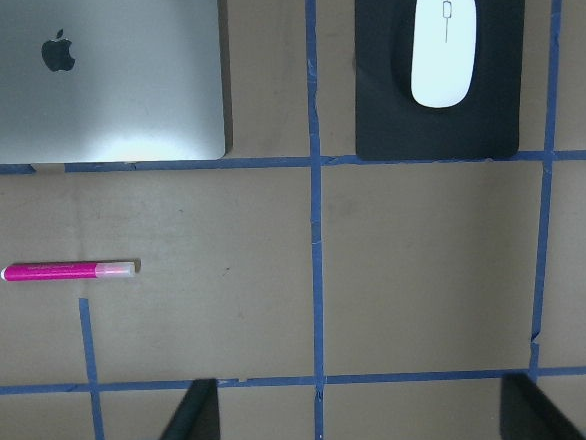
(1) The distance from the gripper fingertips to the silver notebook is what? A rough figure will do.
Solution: Distance from the fingertips to the silver notebook: 403 millimeters.
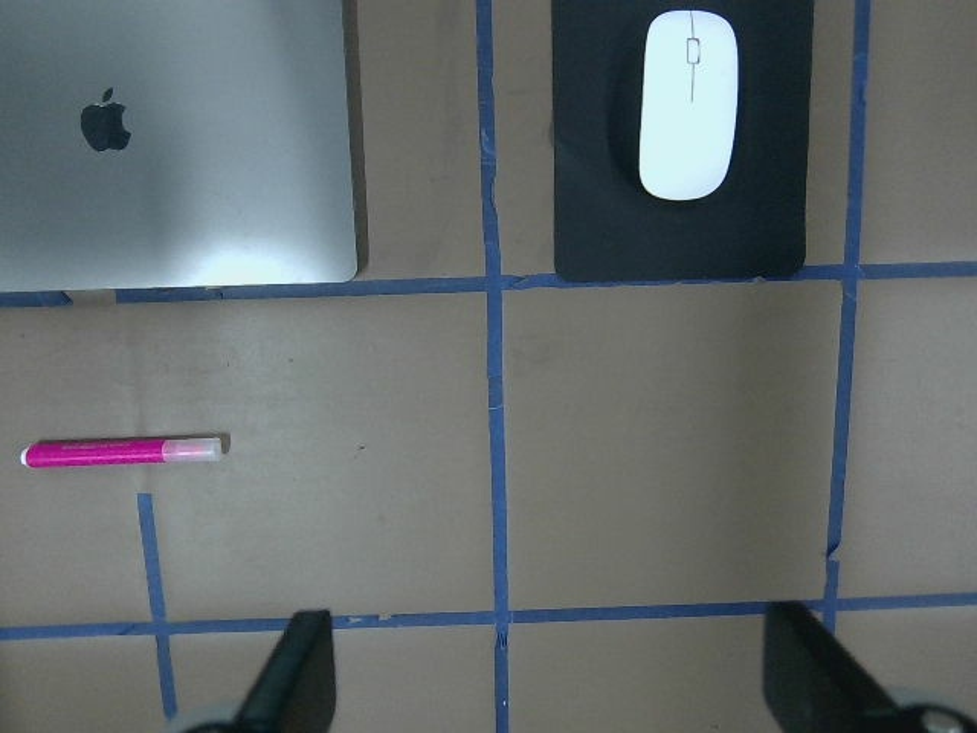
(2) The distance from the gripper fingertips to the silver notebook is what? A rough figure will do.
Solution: Distance from the fingertips to the silver notebook: 410 millimeters.
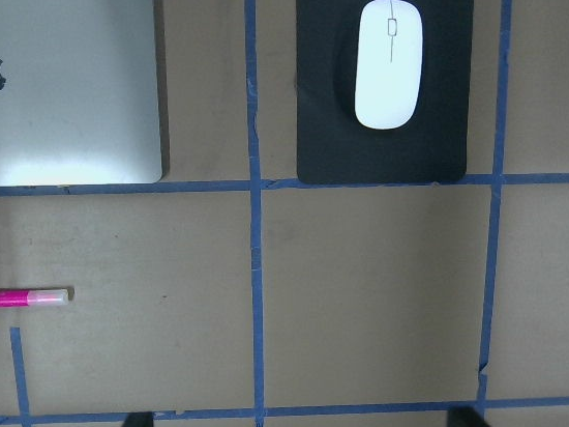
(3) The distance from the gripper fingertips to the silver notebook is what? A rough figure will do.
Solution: Distance from the fingertips to the silver notebook: 402 millimeters.
